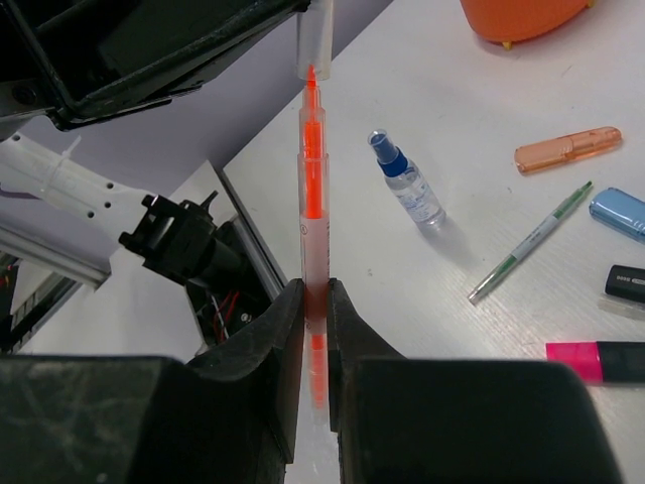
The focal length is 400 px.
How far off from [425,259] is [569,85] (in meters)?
0.233

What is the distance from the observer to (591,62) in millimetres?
399

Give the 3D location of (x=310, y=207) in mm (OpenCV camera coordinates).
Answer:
(-6, -10, 126)

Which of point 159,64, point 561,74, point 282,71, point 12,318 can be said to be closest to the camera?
point 159,64

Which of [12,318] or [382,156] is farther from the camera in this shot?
[12,318]

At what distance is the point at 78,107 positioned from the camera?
0.375 ft

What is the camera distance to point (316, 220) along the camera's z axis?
12.8 centimetres

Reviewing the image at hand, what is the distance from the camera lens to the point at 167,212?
1.384 feet

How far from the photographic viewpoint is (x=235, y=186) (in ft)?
2.126

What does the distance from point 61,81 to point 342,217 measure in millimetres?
382

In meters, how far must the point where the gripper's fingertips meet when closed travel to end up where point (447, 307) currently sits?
0.239

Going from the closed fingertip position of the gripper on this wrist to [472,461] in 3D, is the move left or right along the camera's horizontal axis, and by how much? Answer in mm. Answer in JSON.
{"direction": "right", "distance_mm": 16}

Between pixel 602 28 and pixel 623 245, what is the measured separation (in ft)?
0.842

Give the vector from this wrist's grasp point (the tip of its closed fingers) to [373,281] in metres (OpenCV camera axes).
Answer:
(0.050, 0.025, 0.264)

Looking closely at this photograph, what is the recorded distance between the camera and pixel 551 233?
13.31 inches

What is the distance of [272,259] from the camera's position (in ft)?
1.686

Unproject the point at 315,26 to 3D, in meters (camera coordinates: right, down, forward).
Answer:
(-0.004, -0.056, 0.104)

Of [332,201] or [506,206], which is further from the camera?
[332,201]

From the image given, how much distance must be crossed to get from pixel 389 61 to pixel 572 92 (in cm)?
27.6

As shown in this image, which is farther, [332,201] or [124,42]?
[332,201]

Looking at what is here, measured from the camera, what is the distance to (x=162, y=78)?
0.367 ft

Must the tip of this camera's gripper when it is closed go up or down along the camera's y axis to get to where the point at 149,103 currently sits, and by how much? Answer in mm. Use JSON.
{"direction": "up", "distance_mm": 67}

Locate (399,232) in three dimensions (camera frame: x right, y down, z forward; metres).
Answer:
(0.073, -0.007, 0.426)

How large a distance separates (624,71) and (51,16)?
457mm

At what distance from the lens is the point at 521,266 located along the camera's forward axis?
33.8cm

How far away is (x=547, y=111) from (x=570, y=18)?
12.1 centimetres

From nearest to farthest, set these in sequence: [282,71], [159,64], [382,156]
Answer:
[159,64], [382,156], [282,71]
